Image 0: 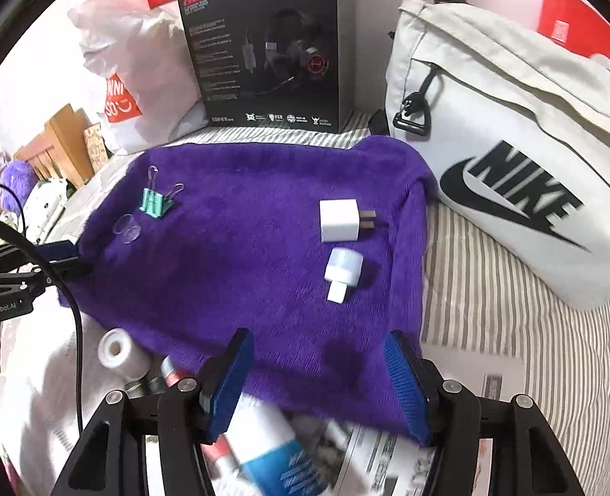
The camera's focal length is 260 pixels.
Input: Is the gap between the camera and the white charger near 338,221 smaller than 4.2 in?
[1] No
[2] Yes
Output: 1
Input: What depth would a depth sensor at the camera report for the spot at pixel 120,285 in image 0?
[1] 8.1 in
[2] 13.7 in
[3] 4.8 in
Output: 1
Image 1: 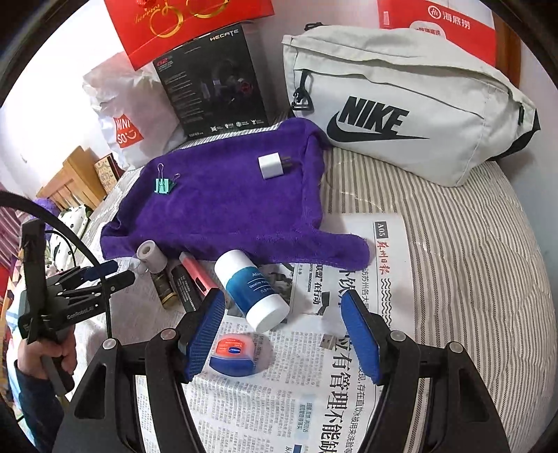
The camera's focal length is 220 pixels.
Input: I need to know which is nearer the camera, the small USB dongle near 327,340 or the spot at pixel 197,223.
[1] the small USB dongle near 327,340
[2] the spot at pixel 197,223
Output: 1
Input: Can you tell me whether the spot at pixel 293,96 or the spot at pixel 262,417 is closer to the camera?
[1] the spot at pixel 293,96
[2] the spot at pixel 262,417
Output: 2
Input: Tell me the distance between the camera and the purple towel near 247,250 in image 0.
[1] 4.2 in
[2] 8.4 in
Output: 2
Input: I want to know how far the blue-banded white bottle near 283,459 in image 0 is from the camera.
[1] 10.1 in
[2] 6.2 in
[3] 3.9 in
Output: 3
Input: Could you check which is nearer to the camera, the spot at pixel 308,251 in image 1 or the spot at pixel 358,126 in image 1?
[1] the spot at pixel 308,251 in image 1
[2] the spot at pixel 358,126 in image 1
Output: 1
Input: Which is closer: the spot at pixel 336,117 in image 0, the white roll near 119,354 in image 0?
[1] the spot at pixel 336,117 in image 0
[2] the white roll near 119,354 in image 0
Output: 2
